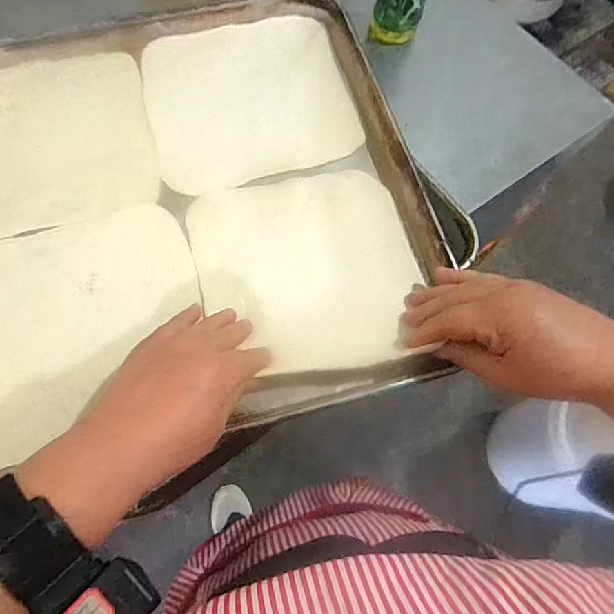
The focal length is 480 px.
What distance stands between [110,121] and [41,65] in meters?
0.097

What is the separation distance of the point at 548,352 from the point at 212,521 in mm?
1090

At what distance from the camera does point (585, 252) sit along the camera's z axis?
1.619 m

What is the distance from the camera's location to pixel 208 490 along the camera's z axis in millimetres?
1220

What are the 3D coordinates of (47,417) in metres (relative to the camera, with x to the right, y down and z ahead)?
(-0.191, 0.081, 0.337)

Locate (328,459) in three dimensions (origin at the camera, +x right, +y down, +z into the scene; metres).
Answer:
(0.055, 0.416, 1.322)

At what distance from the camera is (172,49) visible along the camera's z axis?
0.465 m

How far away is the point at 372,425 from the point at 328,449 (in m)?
0.137

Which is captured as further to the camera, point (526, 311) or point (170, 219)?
point (170, 219)

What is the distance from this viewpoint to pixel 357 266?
1.366ft

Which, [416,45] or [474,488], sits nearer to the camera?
[416,45]

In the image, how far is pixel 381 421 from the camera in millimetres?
1343

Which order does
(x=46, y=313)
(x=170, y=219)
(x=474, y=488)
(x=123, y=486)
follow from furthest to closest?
1. (x=474, y=488)
2. (x=170, y=219)
3. (x=46, y=313)
4. (x=123, y=486)

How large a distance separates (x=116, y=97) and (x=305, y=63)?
0.186 metres

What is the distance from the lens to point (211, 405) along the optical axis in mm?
284

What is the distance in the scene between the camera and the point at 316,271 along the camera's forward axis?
412 millimetres

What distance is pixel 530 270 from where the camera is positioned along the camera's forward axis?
157.2 cm

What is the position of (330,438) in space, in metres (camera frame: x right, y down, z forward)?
(0.061, 0.362, 1.333)

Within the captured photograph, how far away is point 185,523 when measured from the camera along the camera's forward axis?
3.849ft

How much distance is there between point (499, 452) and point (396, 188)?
1099 millimetres

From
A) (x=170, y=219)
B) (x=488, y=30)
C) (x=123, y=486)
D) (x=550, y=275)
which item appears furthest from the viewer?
(x=550, y=275)

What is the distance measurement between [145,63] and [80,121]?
85 mm

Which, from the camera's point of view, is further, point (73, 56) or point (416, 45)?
point (416, 45)
